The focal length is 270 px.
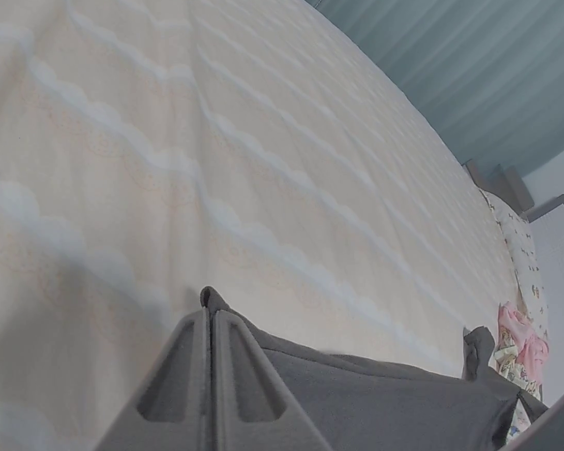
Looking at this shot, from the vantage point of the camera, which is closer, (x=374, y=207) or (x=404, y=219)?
(x=374, y=207)

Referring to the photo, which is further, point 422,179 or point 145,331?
point 422,179

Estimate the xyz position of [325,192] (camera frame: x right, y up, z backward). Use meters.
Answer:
(0.040, 0.029, -0.251)

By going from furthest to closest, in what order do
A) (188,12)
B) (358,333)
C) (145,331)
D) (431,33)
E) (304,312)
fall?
1. (431,33)
2. (188,12)
3. (358,333)
4. (304,312)
5. (145,331)

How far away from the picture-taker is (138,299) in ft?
0.366

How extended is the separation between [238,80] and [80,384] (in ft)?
0.887

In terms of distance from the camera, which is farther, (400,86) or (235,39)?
(400,86)

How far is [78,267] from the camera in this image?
9.8cm

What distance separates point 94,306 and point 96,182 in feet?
0.210

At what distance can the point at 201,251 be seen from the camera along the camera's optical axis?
0.466 ft

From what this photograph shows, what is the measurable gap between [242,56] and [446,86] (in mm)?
1424

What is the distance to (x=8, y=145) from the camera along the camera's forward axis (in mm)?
86

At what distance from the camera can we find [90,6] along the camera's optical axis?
0.148m

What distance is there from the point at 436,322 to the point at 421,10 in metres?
1.342

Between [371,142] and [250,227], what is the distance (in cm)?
30.7

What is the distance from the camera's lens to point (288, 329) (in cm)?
16.3

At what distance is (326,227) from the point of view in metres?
0.229

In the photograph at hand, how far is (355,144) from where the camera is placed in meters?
0.354

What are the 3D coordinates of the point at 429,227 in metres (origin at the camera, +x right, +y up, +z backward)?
(0.241, -0.009, -0.430)

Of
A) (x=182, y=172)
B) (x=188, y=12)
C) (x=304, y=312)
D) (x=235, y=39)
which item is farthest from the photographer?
(x=235, y=39)

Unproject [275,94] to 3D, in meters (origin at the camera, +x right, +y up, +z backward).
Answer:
(-0.002, 0.144, -0.278)

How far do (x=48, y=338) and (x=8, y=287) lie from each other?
2.7cm

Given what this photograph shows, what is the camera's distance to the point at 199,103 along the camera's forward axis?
0.184m
